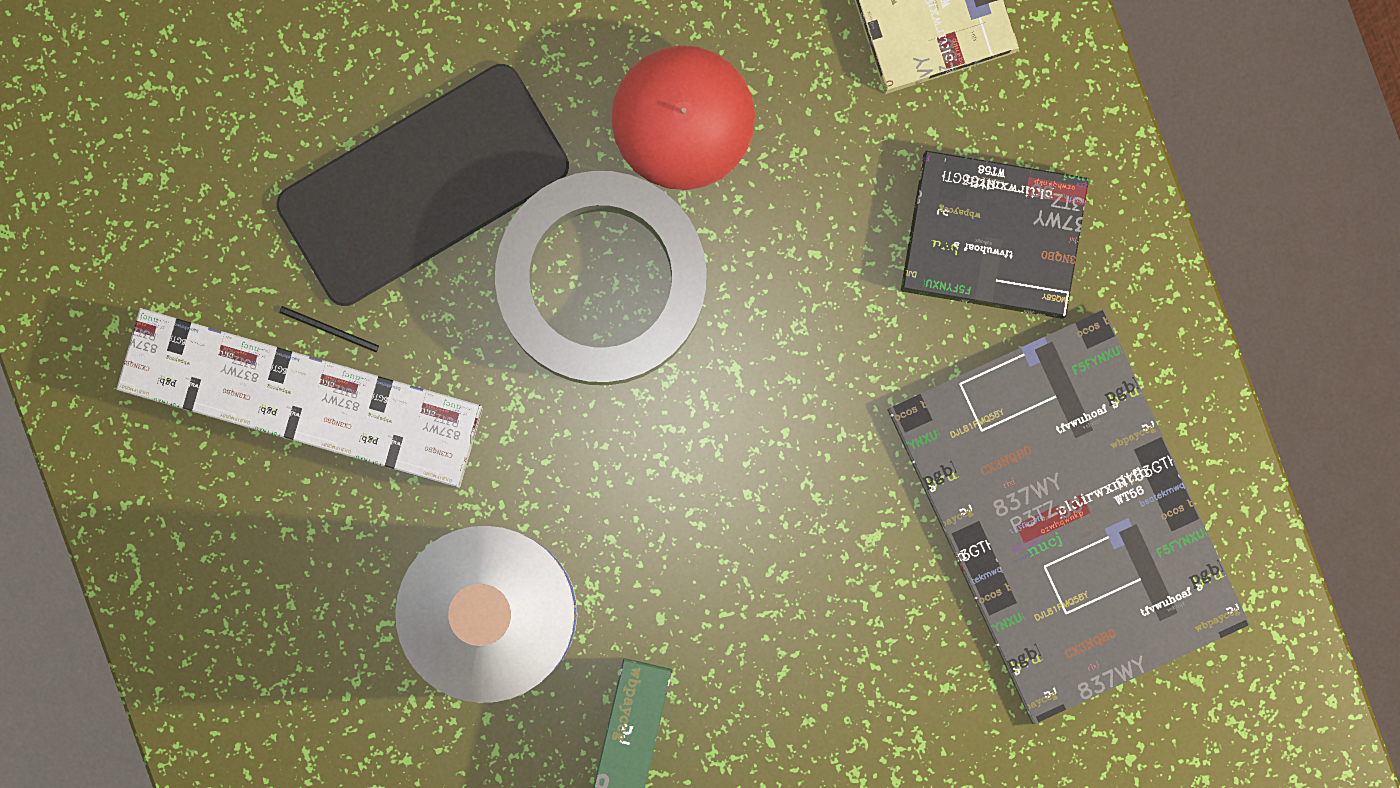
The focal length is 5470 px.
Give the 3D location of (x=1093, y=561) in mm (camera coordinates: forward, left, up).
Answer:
(2940, -212, -90)

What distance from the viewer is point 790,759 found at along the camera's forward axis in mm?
2949

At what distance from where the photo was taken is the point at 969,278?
2.932m

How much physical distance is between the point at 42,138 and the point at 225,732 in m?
0.336

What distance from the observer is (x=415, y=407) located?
9.564 ft

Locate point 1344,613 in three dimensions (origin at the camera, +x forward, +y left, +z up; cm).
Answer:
(363.4, -42.8, -14.6)

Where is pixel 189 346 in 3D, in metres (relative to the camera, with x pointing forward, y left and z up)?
(2.915, 0.272, 0.025)

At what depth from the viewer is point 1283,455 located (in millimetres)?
3638

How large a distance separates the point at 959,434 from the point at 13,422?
35.79 inches

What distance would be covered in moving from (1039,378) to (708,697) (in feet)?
0.813

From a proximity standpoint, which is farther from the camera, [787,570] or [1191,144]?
[1191,144]

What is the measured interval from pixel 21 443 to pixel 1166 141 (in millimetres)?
787

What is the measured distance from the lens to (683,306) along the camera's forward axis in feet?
9.546

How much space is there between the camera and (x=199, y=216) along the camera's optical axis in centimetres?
295.6

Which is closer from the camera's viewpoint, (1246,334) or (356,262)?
(356,262)

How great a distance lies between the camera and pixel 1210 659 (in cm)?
295.4

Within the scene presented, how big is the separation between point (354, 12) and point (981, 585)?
459 millimetres

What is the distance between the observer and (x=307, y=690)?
9.671 ft

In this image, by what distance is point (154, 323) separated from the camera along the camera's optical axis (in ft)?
9.564

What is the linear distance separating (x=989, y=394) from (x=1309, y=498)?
74.1 centimetres
